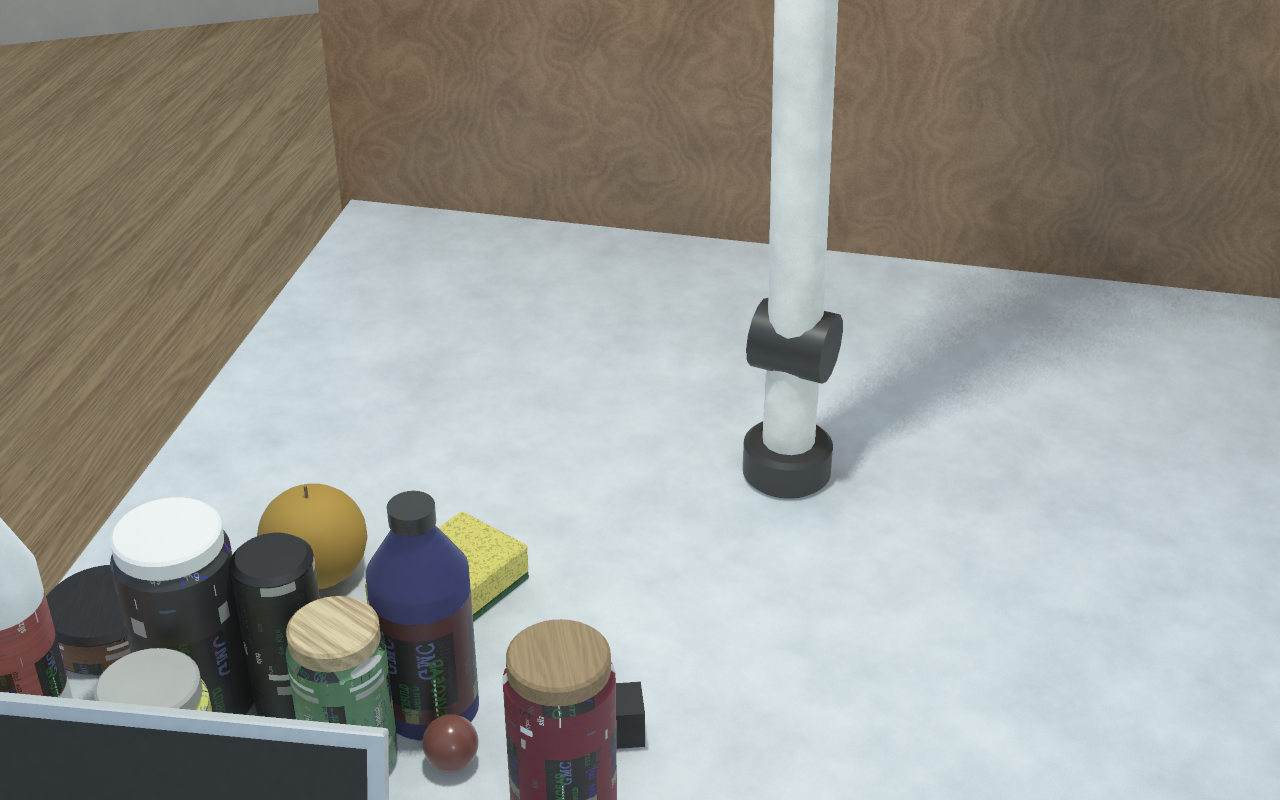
What depth would a depth sensor at the camera report for the point at (70, 688) in metres? -> 1.117 m
Depth reading at the point at (103, 716) in metres? -> 0.854 m
Find the real distance, not the image one, between the jar at (182, 593) and the ball at (450, 742). In metres, please. -> 0.193 m
What's the camera's distance to the point at (511, 789) in metres? -> 1.034 m
Is the jar at (182, 593) further away from the camera than the point at (924, 3)? -> no
From where this photo was taken, how far away is the ball at (450, 742) in metres? -> 1.068 m
